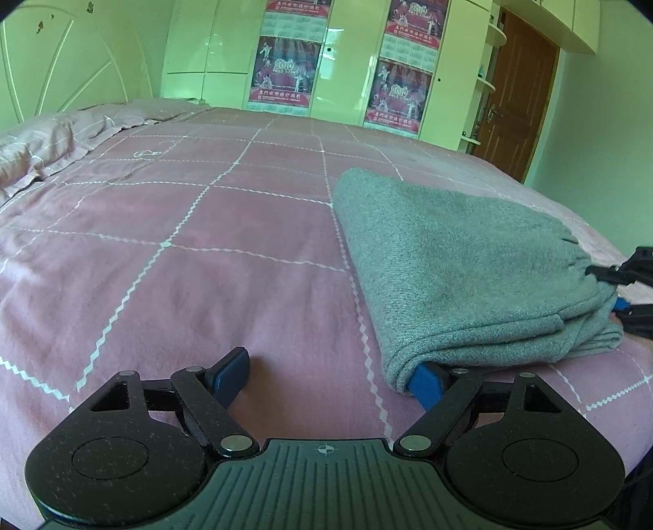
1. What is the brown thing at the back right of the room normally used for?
Entering or leaving a room
2. Estimate the true distance between the point at (x=483, y=87) and the brown door at (x=518, y=102). Round it. Tell me briefly.
Roughly 59 cm in a straight line.
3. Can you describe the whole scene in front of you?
I'm looking across a bed with a pinkish-purple quilted bedspread in a room with pale green walls. A folded grey-green cloth lies on the bed, near black gripper parts with blue pads. In the background are glossy light green cabinets with posters on them, a curved headboard and a brown door.
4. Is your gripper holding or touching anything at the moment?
A gripper jaw at the right is touching or gripping the edge of the folded cloth.
